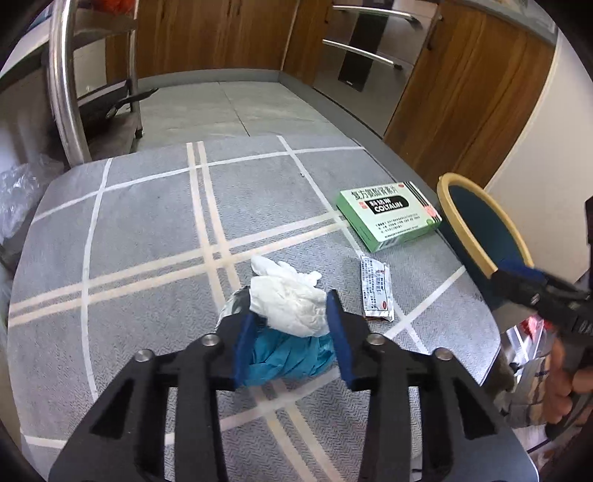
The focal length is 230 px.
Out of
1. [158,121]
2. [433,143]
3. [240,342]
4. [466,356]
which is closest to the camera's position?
[240,342]

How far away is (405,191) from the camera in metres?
0.254

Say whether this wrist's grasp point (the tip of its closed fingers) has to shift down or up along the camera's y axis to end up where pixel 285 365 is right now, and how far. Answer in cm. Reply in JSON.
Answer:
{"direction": "down", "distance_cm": 2.9}

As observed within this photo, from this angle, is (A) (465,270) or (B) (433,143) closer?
(A) (465,270)

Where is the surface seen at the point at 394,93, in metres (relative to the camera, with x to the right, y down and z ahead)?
(0.353, -0.520, 0.609)

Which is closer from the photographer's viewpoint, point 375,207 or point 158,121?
point 375,207

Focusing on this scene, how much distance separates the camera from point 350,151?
326 millimetres

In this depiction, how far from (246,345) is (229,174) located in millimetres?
200

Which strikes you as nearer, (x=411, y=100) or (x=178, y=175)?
(x=178, y=175)

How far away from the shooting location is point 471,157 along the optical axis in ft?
1.454

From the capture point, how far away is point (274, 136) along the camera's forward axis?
308 mm

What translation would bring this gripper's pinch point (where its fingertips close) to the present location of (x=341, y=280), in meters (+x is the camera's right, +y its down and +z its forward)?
(0.040, -0.004, 0.053)

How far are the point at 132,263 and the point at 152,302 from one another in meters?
0.040

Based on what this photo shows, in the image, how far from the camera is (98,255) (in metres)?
0.142

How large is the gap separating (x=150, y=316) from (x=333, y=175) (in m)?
0.247

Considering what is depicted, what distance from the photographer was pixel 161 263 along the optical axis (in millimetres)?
157

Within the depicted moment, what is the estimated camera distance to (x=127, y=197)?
0.186 meters

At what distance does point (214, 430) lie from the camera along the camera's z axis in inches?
1.61

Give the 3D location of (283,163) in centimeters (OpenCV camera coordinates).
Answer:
(-1.2, -9.8, 26.8)

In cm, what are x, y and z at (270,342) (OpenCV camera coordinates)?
(-1.2, 5.2, 11.1)

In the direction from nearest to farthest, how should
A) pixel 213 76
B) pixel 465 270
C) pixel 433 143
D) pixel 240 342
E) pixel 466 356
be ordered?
pixel 240 342 < pixel 466 356 < pixel 465 270 < pixel 433 143 < pixel 213 76

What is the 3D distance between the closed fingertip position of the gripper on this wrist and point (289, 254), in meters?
0.065

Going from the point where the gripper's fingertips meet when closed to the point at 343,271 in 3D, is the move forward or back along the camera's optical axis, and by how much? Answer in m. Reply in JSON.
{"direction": "forward", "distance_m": 0.060}

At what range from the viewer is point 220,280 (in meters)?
0.163

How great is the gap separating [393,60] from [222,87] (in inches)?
39.22

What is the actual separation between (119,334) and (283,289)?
0.403ft

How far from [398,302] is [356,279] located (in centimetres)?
4.4
